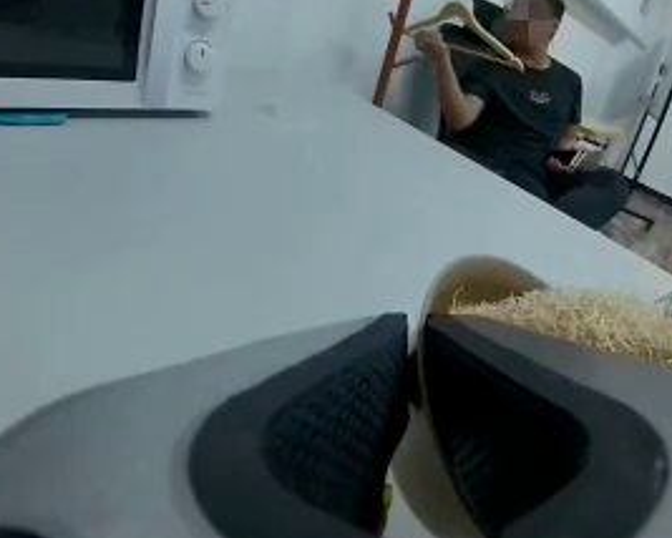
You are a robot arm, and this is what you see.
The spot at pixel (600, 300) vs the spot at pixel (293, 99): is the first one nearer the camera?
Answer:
Yes
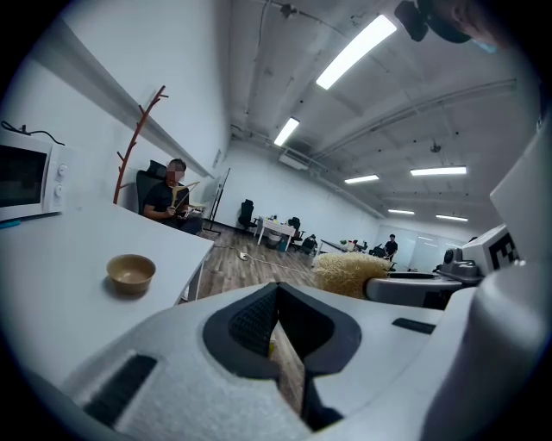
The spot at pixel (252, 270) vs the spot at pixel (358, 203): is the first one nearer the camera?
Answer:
Yes
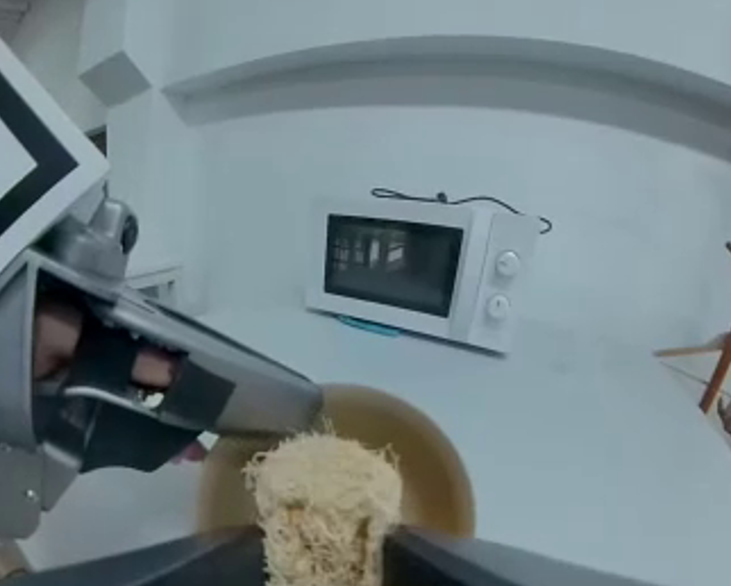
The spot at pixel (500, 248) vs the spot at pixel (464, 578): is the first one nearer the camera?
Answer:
No
